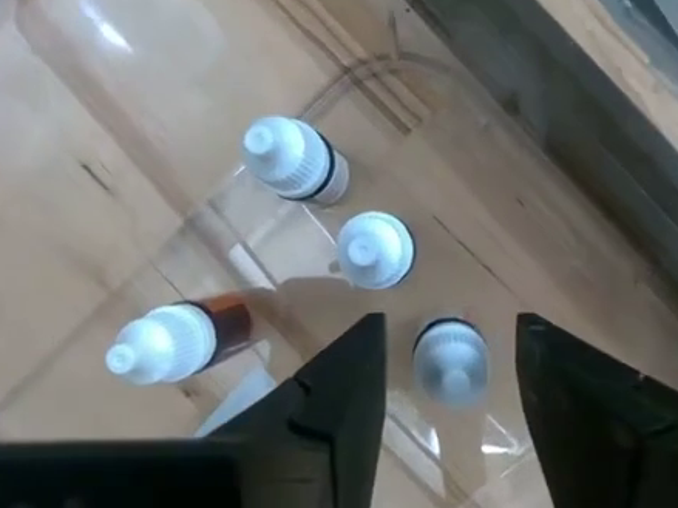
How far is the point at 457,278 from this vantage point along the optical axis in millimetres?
143

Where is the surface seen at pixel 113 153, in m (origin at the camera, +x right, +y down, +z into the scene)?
(-0.068, -0.031, 0.163)

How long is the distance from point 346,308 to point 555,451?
7.9 centimetres

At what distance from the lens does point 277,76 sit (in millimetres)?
151

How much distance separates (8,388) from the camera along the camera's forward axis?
173 millimetres

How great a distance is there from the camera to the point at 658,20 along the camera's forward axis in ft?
0.418

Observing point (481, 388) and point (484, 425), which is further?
point (484, 425)

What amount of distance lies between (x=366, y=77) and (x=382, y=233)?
6.3 centimetres

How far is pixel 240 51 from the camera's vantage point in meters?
0.153

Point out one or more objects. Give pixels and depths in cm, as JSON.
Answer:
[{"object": "grey-capped bottle", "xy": [448, 357], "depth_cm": 10.0}]

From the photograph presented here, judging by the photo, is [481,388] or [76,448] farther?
[481,388]

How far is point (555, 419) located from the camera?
3.11 inches

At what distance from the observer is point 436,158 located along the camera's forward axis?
143 millimetres

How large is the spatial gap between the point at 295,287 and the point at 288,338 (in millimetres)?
16

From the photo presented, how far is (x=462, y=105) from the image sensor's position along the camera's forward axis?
0.140 metres

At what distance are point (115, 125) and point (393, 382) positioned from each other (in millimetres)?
115

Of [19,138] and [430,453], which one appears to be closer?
[430,453]

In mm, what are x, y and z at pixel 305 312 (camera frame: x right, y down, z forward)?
(-9, 17, 153)
